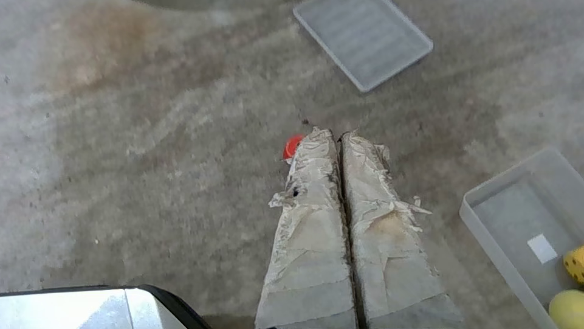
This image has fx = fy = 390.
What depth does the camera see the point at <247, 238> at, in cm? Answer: That's 71.3 cm.
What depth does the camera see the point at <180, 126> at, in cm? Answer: Close to 82.1 cm.
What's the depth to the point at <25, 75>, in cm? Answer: It's 93.4 cm away.
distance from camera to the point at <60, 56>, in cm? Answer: Looks like 94.3 cm.
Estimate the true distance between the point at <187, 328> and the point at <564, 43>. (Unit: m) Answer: approx 0.870 m
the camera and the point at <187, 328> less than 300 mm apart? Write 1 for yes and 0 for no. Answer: 0
